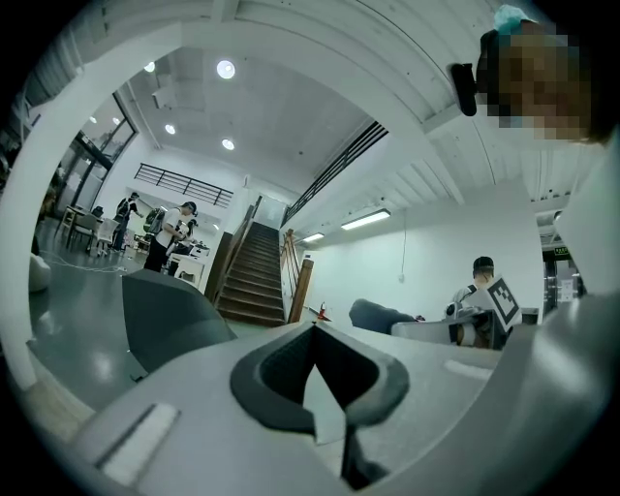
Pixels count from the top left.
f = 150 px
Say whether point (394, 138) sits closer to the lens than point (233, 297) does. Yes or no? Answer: Yes.
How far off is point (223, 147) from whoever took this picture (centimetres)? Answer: 510 centimetres.
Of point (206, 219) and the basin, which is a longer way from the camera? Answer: Not in frame.
